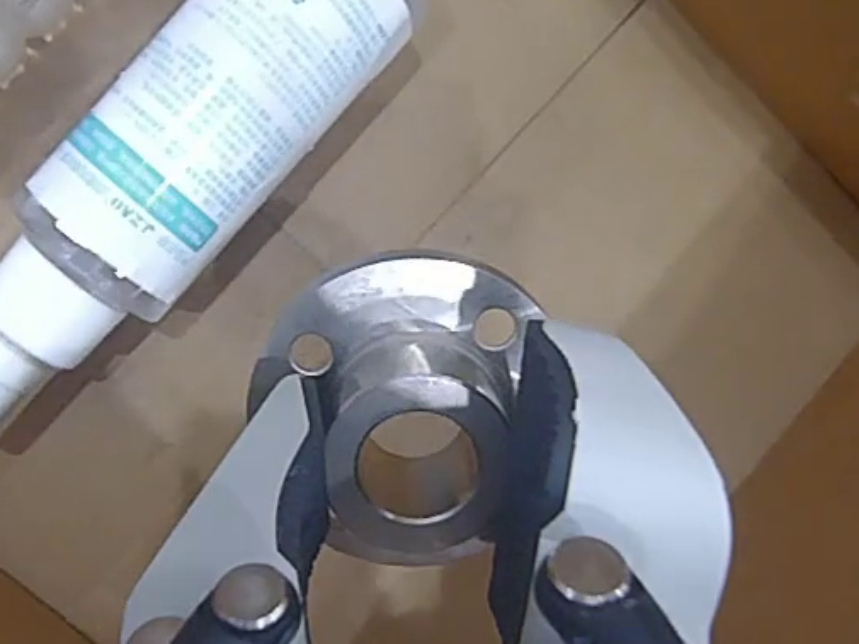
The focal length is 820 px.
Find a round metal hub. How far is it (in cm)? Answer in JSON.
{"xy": [424, 335], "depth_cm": 12.1}
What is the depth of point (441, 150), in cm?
20.7
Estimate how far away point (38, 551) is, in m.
0.205
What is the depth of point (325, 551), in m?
0.216
